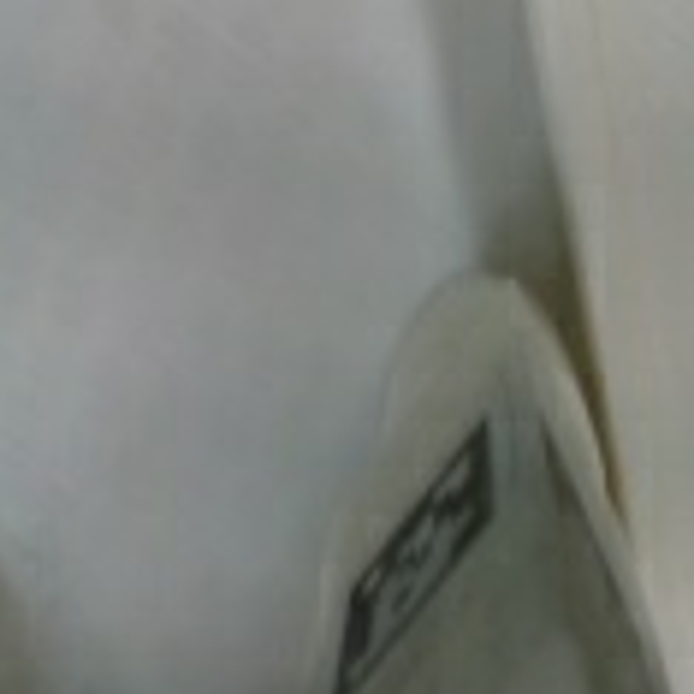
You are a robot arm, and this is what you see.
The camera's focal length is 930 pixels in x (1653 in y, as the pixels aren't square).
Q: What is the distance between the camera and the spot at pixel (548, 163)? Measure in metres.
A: I'd say 0.147 m.
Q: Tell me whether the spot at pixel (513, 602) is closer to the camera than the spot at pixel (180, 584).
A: yes
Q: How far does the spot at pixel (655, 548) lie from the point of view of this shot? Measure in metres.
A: The depth is 0.126 m.
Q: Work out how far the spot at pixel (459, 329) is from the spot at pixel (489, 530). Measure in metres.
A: My estimate is 0.059 m.
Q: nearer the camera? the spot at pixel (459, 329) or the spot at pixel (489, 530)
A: The spot at pixel (489, 530), by the look of it.
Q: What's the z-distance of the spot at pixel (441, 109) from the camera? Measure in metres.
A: Looks like 0.147 m.
